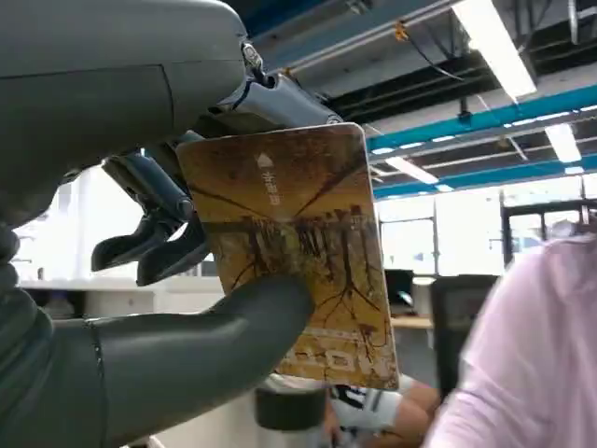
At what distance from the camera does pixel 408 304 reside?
3.056 metres

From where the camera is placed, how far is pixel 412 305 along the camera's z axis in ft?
9.918

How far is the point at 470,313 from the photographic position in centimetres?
86.7

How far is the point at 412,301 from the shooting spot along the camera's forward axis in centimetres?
303.7

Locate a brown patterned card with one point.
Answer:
(305, 251)
